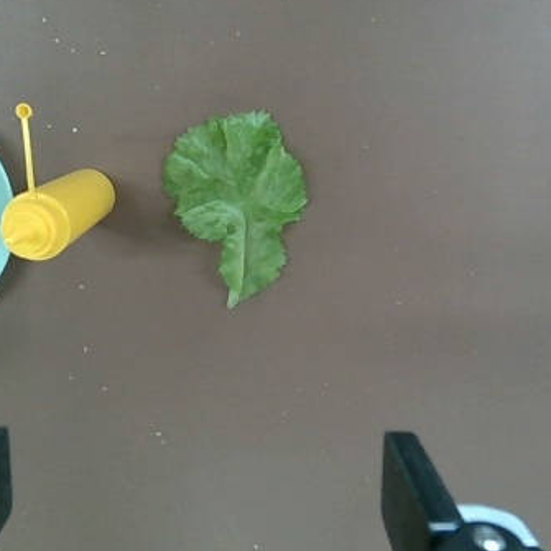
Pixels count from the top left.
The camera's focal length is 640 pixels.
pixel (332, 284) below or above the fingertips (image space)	Above
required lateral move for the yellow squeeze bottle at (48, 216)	Left
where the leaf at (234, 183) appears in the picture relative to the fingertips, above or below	Above
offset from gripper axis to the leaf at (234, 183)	Right by 0.6 centimetres; up by 4.2 centimetres
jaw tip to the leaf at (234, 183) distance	39.4 centimetres
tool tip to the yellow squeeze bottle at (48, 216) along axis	26.0 centimetres
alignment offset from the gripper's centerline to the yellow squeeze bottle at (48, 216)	Left by 11.5 centimetres; up by 2.9 centimetres
